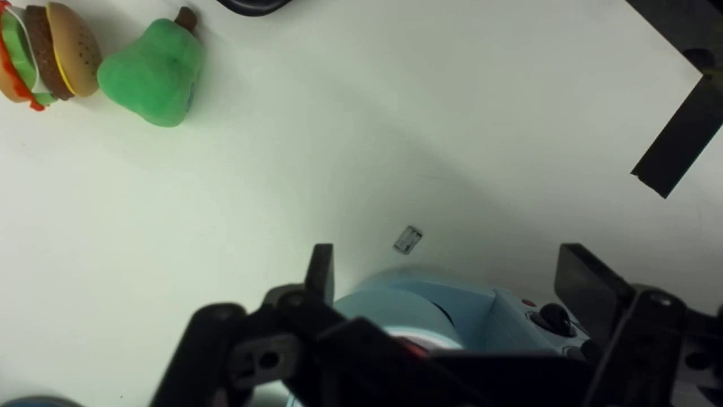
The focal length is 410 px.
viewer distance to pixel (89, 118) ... 14.1 in.
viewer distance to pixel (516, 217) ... 16.3 in.
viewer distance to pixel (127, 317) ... 15.8 in.
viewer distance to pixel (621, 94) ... 15.6 in.
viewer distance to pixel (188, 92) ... 12.8 in.
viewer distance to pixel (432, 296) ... 14.9 in.
